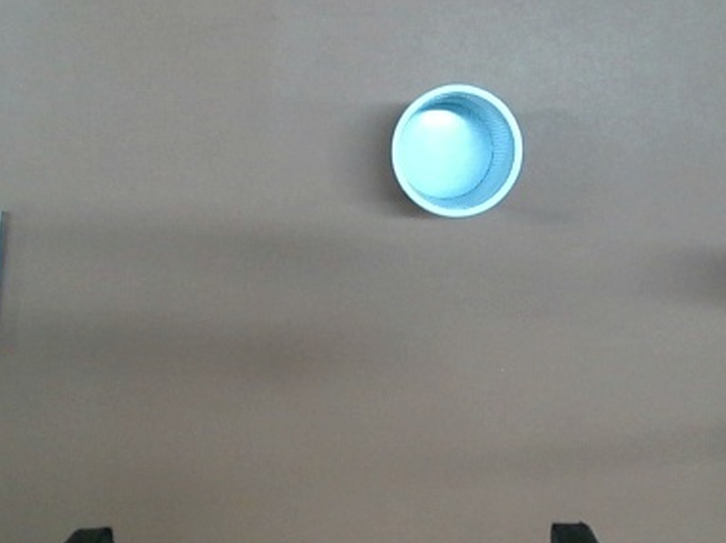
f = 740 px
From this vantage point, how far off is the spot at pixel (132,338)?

Around 64.0 centimeters.

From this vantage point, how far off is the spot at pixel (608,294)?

Around 61.7 centimeters.

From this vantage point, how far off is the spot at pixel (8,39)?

Around 59.8 centimeters.

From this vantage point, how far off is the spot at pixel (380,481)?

Around 65.5 centimeters.

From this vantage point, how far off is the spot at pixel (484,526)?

Around 65.9 centimeters.

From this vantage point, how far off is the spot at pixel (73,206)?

Around 62.1 centimeters.

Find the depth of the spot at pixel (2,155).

Around 61.5 centimeters.

